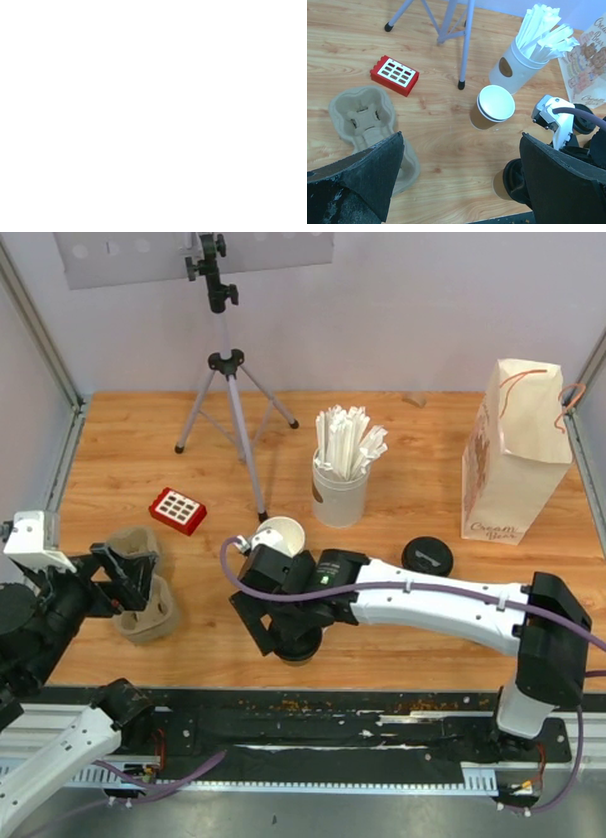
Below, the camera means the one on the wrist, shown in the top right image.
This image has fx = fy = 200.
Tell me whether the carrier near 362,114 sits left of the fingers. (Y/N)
Y
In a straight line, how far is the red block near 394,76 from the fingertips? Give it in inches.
15.2 in
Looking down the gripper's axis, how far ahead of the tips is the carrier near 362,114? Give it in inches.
7.0 in
